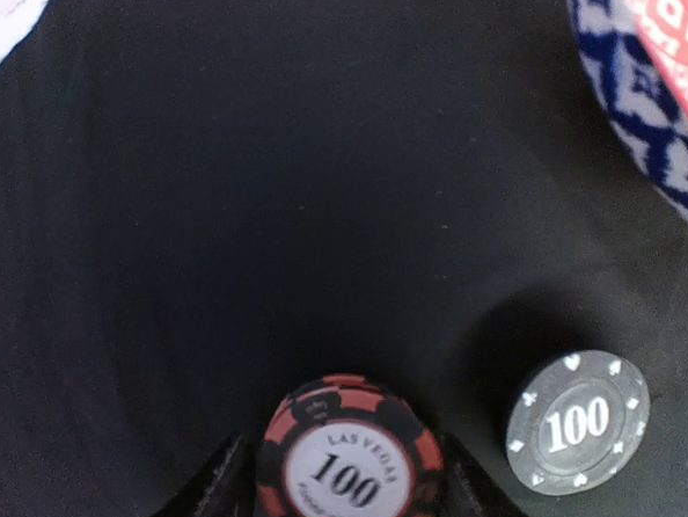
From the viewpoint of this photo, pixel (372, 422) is 7.4 cm away.
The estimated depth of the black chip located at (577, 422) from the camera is 7.5 cm.
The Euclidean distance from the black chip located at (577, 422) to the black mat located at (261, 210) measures 9.4 cm.
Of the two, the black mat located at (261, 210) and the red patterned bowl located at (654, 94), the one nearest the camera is the red patterned bowl.
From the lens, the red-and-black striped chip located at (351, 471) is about 7.2 cm away.
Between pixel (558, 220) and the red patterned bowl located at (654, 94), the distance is 5.2 cm.
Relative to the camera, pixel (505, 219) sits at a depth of 9.4 cm.
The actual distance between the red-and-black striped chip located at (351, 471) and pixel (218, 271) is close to 6.0 cm.
